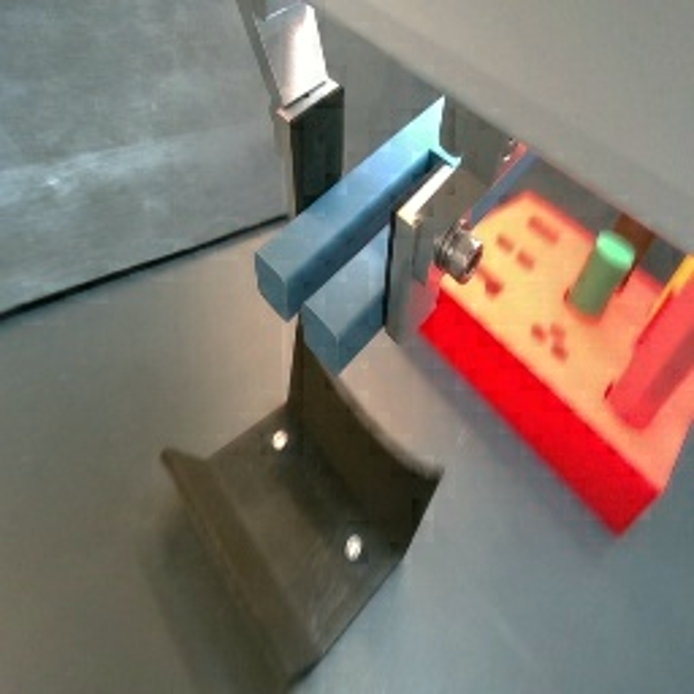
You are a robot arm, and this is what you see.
distance from camera to the spot at pixel x=432, y=516 in centimetres? Tell me briefly.
Maybe 30.1cm.
Compute the norm of the vector from the spot at pixel x=478, y=584 to the spot at pixel x=573, y=557. (in centimetres) Tell me briefly.
Best guess: 8.2cm.
which of the spot at pixel x=519, y=115 and the spot at pixel x=223, y=258 does the camera see from farther away
Tell me briefly.
The spot at pixel x=223, y=258.
Which one's nearer, the spot at pixel x=478, y=584 or the spot at pixel x=413, y=299? Tell me briefly.
The spot at pixel x=413, y=299, I think.
The spot at pixel x=340, y=597 vs the spot at pixel x=573, y=557: is the first one nearer the camera? (Y/N)
Y.
In three-dimensional space, how far apart are the spot at pixel x=519, y=115 and the spot at pixel x=413, y=299 in centimetres? Tell me briefly.
I'd say 5.8cm.
